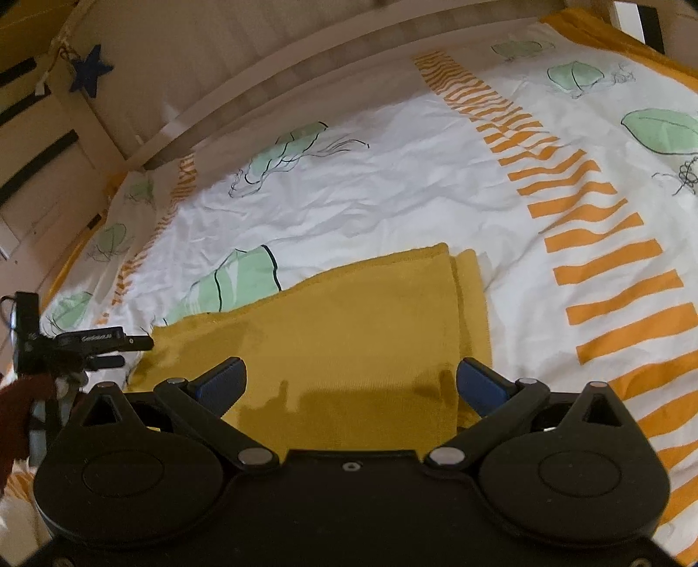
What depth does the camera see the spot at column 409, row 172 at, in mm? Return JSON.
Answer: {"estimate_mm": 368}
Tell me how far it is between the spot at column 347, row 70 and the spot at column 409, row 172. (Unit: mm) Return JSON.
Answer: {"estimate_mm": 642}
Which one is more distant from the lens: the spot at column 347, row 70 or the spot at column 480, row 113? Return JSON.
Answer: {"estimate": "spot at column 347, row 70"}
For the log: distance between the spot at column 188, row 249 and the spot at column 119, row 161, in mm? Return JSON.
Answer: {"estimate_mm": 952}
Say whether the spot at column 119, row 161 sits closer to the lens than the spot at column 188, row 249 does. Return JSON.
Answer: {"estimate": false}
What distance is there between the spot at column 480, row 113 and the spot at column 152, row 248, in mm? Return JSON.
Answer: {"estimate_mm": 734}
Can you tell me which is farther away, the spot at column 409, row 242 or the spot at column 152, row 248? Return JSON.
Answer: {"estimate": "spot at column 152, row 248"}
